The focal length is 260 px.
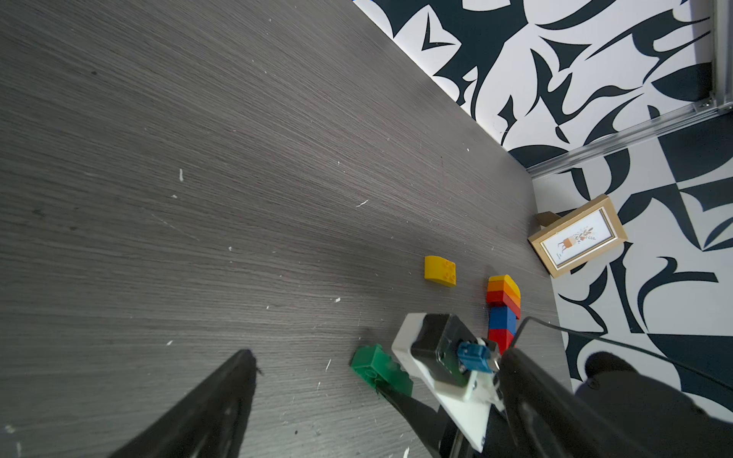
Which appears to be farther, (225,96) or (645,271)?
(645,271)

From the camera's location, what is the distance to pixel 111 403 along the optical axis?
0.507 feet

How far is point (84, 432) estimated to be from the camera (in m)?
0.146

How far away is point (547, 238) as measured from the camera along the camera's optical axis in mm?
685

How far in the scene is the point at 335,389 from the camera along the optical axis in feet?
0.806

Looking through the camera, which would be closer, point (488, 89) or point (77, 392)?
point (77, 392)

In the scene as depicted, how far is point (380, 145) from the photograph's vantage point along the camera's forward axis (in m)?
0.387

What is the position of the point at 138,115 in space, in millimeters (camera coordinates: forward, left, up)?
(200, 184, 76)

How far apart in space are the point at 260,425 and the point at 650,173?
3.421ft

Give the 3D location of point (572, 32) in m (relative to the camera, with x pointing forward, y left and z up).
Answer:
(0.528, -0.409, 0.362)

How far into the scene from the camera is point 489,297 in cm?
46.6

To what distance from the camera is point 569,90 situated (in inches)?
25.29

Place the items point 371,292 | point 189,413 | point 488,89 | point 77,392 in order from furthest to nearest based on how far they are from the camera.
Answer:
1. point 488,89
2. point 371,292
3. point 77,392
4. point 189,413

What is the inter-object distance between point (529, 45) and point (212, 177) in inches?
25.80

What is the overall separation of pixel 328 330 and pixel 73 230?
199mm

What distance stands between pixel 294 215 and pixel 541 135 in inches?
31.75

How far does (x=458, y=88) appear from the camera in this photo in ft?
2.059

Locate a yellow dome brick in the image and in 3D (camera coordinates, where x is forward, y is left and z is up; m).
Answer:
(439, 270), at (0.370, -0.096, -0.068)
